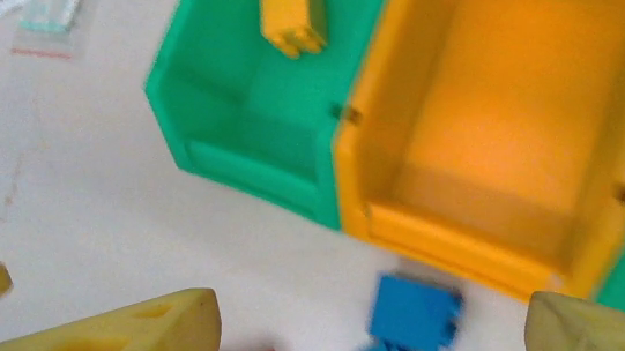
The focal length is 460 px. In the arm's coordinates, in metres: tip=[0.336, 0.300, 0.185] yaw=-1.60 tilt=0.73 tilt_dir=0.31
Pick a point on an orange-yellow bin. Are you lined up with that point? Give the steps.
Orange-yellow bin: at (501, 126)
Going straight down, the gripper lands at: (453, 276)
Error right in the picture ≈ 0.028 m
Error up in the picture ≈ 0.081 m
Picture right, in the arm's axes = (cos(yaw), sin(yaw)) = (cos(-1.60), sin(-1.60)) = (-0.029, -1.000)
Picture up, in the arm's axes = (-sin(yaw), cos(yaw)) = (1.000, -0.029)
Move = error right * picture right + error up * picture up = 0.028 * (-0.029, -1.000) + 0.081 * (1.000, -0.029) = (0.080, -0.030) m
Target = tip + move = (0.336, 0.300) + (0.080, -0.030) = (0.416, 0.270) m
Distance to move = sqrt(0.080^2 + (-0.030)^2) = 0.085 m
Lined up (within 0.02 m)? 0.085 >= 0.02, so no
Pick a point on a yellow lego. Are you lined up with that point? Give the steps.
Yellow lego: at (291, 2)
Going straight down, the gripper lands at: (453, 276)
Error right in the picture ≈ -0.092 m
Error up in the picture ≈ 0.160 m
Picture right, in the arm's axes = (cos(yaw), sin(yaw)) = (cos(-1.60), sin(-1.60)) = (-0.029, -1.000)
Picture up, in the arm's axes = (-sin(yaw), cos(yaw)) = (1.000, -0.029)
Move = error right * picture right + error up * picture up = -0.092 * (-0.029, -1.000) + 0.160 * (1.000, -0.029) = (0.163, 0.087) m
Target = tip + move = (0.336, 0.300) + (0.163, 0.087) = (0.499, 0.387) m
Distance to move = sqrt(0.163^2 + 0.087^2) = 0.185 m
Lined up (within 0.02 m)? 0.185 >= 0.02, so no
